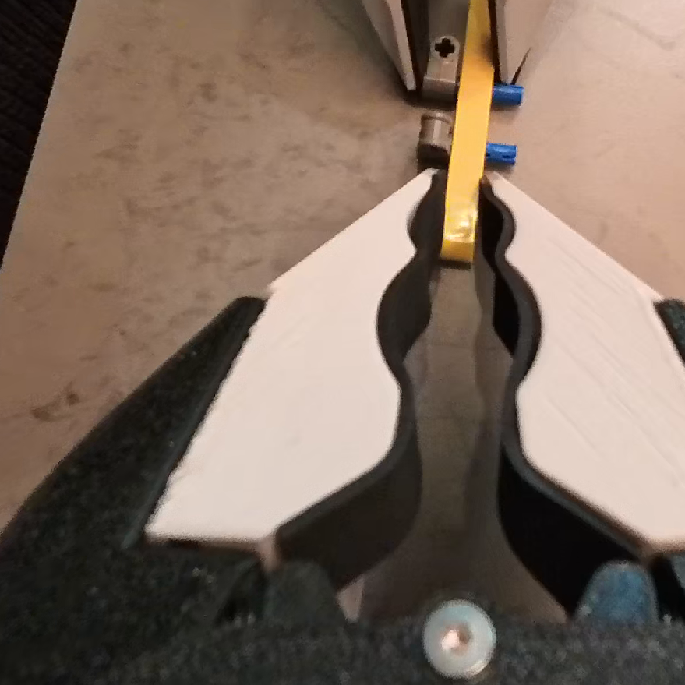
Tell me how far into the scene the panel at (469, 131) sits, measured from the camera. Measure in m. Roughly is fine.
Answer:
0.14
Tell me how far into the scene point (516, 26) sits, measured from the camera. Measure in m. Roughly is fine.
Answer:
0.13
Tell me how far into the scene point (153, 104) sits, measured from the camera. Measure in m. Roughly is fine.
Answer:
0.17
